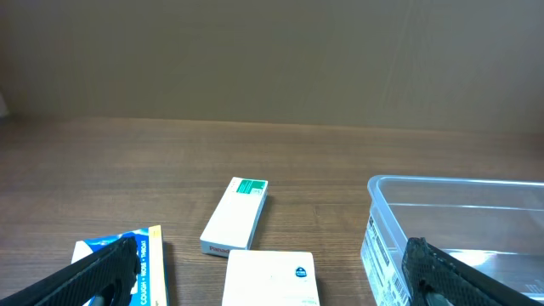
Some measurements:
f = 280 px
Input: Starting from the centre of the picture, which direction leads toward the container @ (477, 217), right or left?
Output: Right.
Input: After a vertical flip (top swapped with bottom), which half of the image would the part of the container @ (477, 217) be in, left or right?
Output: Right.
